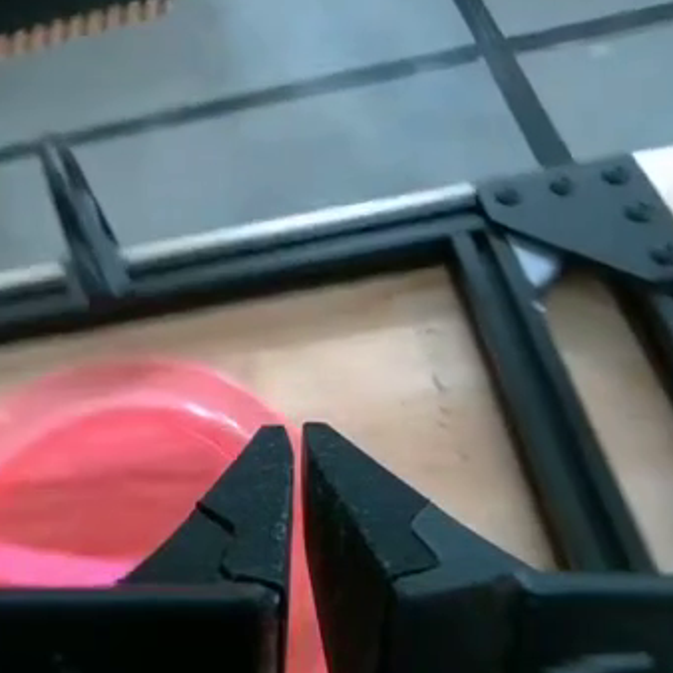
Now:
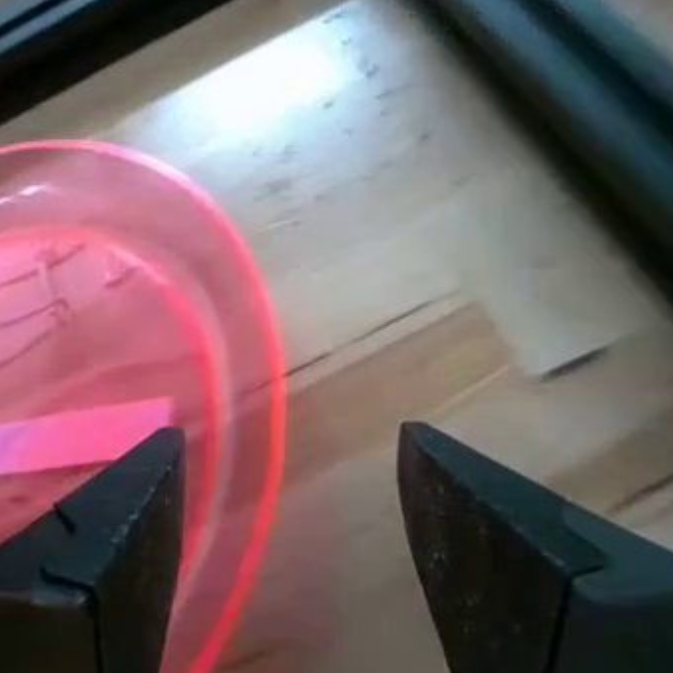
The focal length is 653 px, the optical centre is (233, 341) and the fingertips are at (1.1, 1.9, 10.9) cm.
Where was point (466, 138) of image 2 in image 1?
[492, 468]
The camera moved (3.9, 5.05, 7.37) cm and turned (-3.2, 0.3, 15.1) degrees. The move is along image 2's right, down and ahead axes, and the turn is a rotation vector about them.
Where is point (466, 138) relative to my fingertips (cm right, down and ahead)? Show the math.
In image 1: (492, 468)
Lens distortion: small
With the camera's turn undone = (492, 468) rotated by (3.2, -0.3, -15.1) degrees = (506, 360)
Disparity in y = 360 − 138 = 222 px
Pixels from centre = 360 − 341 = 19 px
Depth = (focal length × move down − pixels from centre × move ahead) ÷ disparity = (653 × 5.05 − 19 × 7.37) ÷ 222 = (3297.65 − 140.03) ÷ 222 = 3157.62 ÷ 222 = 14.2 cm
Right of the camera = (x − centre x) × depth ÷ focal length = (466 − 233) × 14.2 ÷ 653 = 5.1 cm
Down from the camera = (y − centre y) × depth ÷ focal length = (138 − 341) × 14.2 ÷ 653 = -4.4 cm
Offset = (right, down, depth) − fingertips = (5.1, -4.4, 14.2) − (1.1, 1.9, 10.9) = (4.0, -6.3, 3.3) cm
Between the fingers? no
